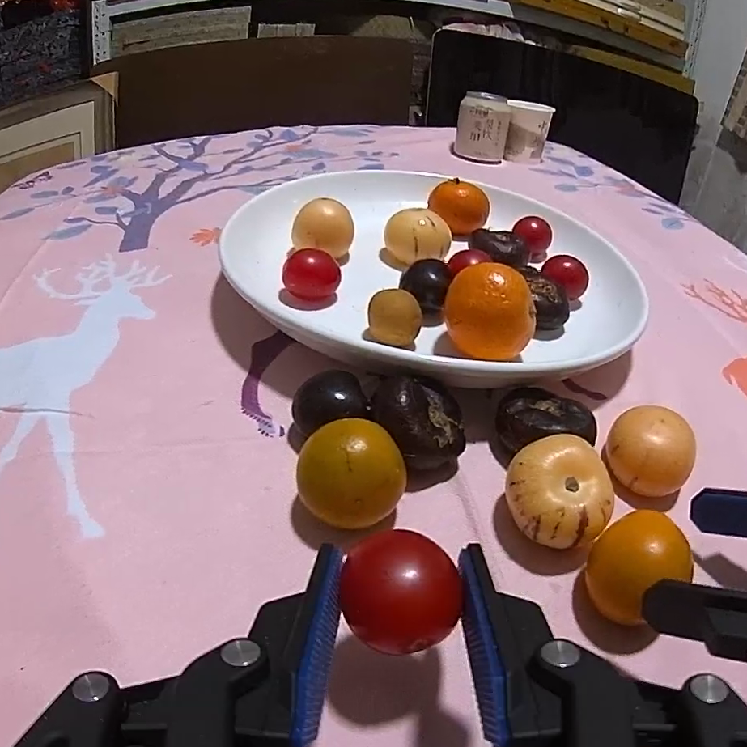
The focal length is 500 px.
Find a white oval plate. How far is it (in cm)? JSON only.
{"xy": [609, 315], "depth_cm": 27.6}
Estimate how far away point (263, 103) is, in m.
1.097
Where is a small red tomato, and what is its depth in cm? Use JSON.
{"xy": [398, 589], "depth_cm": 10.5}
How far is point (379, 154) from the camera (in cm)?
53.2
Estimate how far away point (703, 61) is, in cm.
117.3
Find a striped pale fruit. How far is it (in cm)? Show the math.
Position in the image: (556, 483)
Endpoints: (539, 440), (579, 546)
Span in the image = sqrt((579 - 539)^2 + (546 - 440)^2) = 113 px
Real span ≈ 3.9 cm
Depth = focal length * real span / span in the image = 500 * 3.9 / 113 = 17.3 cm
